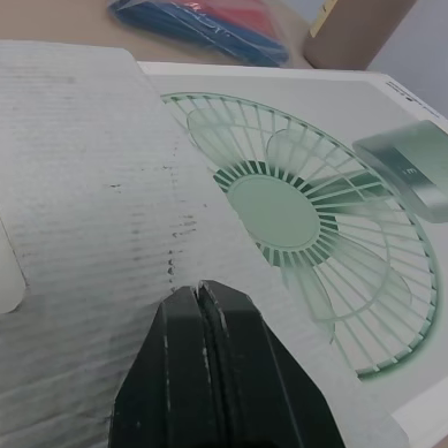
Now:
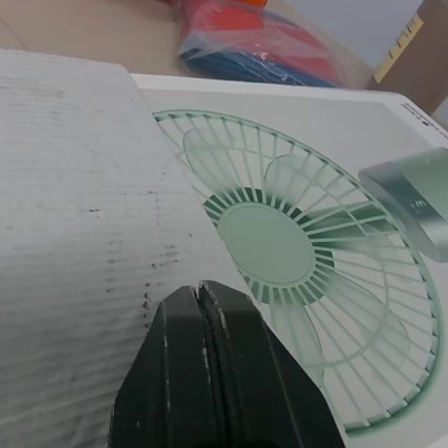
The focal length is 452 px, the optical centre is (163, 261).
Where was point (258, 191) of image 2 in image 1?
[261, 164]
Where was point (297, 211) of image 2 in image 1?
[300, 180]
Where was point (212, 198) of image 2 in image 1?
[219, 172]
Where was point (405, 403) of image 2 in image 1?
[410, 350]
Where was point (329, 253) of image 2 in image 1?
[333, 218]
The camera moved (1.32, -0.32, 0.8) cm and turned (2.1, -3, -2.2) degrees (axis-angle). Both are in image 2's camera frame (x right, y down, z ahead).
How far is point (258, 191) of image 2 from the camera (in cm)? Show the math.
In image 1: (261, 164)
Lens distortion: small
With the camera's turn undone = (261, 164) rotated by (-2.1, 3, 2.2) degrees = (289, 184)
Shift in x = 289 − 258 = 31 px
Pixels from centre = 289 − 163 = 126 px
Depth = (focal length × move right − pixels from centre × move ahead) ÷ shift = (452 × 1.32 − 126 × 0.8) ÷ 31 = (596.64 − 100.8) ÷ 31 = 495.84 ÷ 31 = 16.0 cm
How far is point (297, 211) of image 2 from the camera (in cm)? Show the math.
In image 1: (300, 180)
Lens distortion: small
With the camera's turn undone = (300, 180) rotated by (-2.1, 3, 2.2) degrees = (328, 202)
Shift in x = 328 − 297 = 31 px
Pixels from centre = 328 − 163 = 165 px
Depth = (focal length × move right − pixels from centre × move ahead) ÷ shift = (452 × 1.32 − 165 × 0.8) ÷ 31 = (596.64 − 132) ÷ 31 = 464.64 ÷ 31 = 15.0 cm
